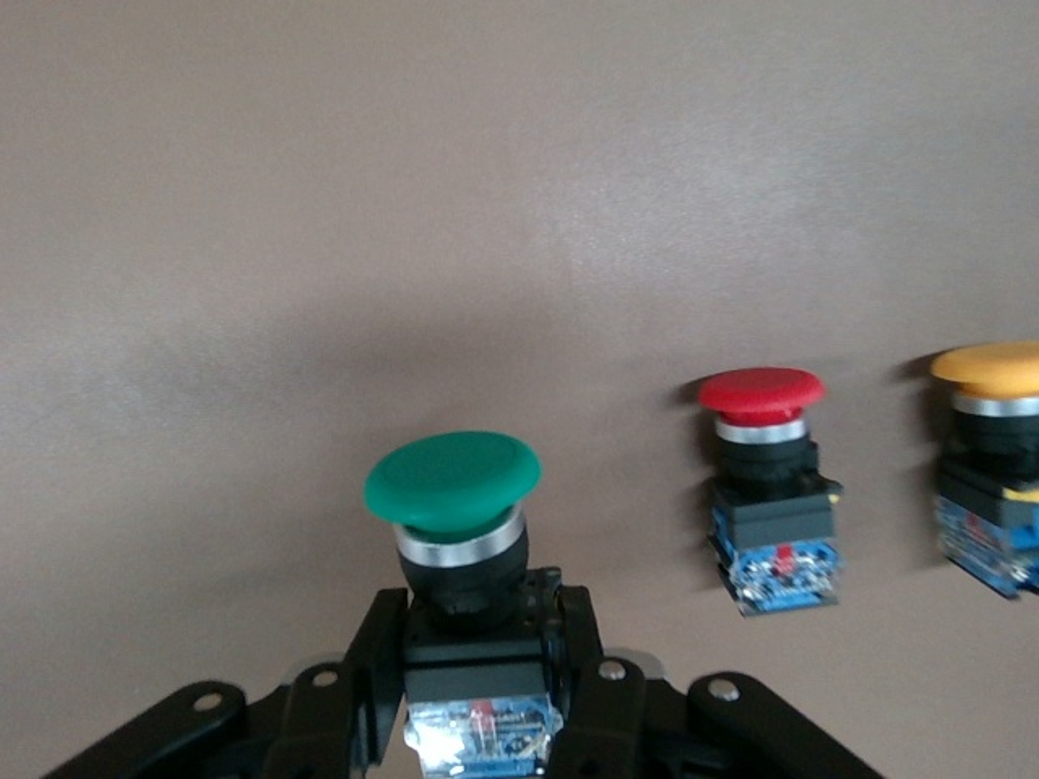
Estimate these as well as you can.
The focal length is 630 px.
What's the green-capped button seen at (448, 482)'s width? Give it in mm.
approx. 37 mm
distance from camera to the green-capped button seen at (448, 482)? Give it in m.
approx. 0.13 m
